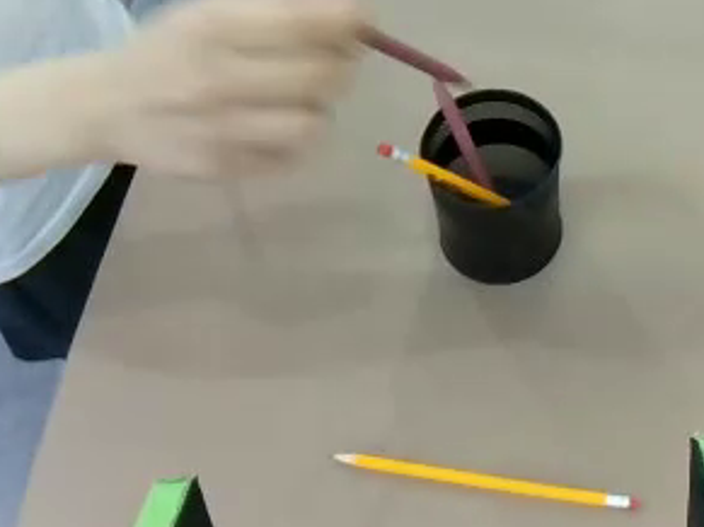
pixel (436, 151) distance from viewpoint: 20.4 inches
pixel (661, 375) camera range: 20.2 inches
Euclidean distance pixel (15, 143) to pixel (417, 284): 10.9 inches
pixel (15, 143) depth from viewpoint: 16.3 inches
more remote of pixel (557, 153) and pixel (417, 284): pixel (417, 284)
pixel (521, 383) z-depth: 20.9 inches
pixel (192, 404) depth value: 22.5 inches
